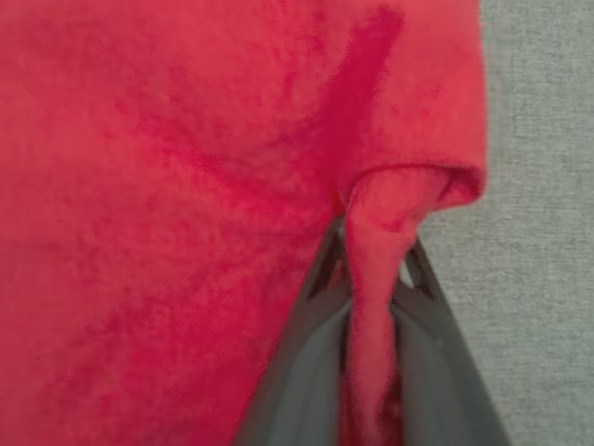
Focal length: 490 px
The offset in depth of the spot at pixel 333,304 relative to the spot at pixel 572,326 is -6.0 centimetres.
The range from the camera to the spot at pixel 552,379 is 13.6 centimetres.
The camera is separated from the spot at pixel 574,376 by 13.6 centimetres.
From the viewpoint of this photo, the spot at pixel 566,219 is 14.2 centimetres away.
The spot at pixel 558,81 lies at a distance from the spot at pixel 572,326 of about 7.9 centimetres.
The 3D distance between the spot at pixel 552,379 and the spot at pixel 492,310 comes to 2.6 centimetres.
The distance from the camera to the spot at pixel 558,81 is 14.9 centimetres.
